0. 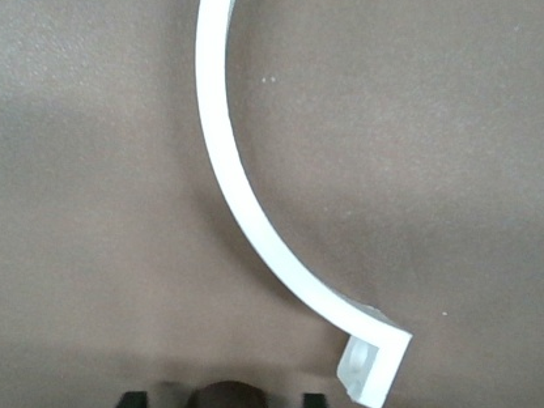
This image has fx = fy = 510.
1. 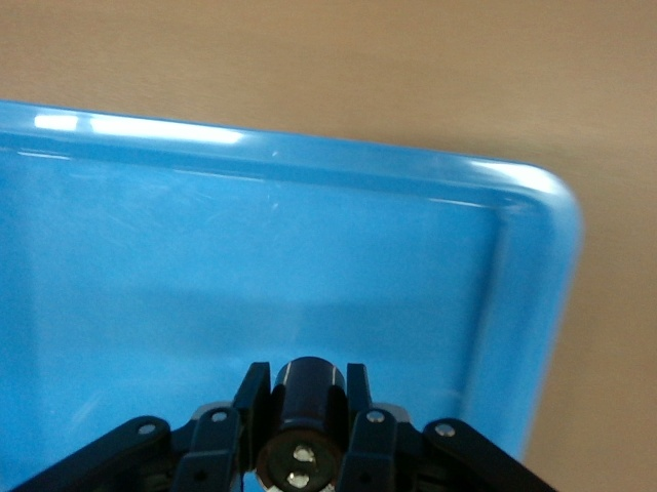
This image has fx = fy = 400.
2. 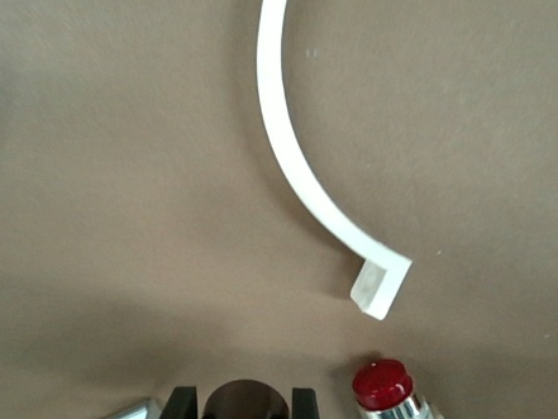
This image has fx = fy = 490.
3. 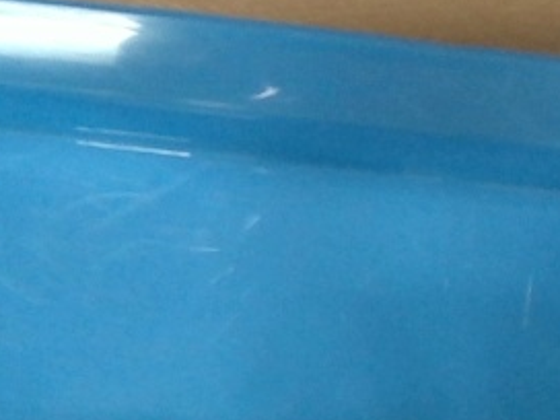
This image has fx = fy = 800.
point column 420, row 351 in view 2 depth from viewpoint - 0.207 metres
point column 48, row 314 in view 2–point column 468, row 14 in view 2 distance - 0.197 metres
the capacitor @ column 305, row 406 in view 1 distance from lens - 0.129 metres
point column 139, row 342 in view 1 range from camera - 0.227 metres
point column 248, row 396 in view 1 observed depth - 0.134 metres
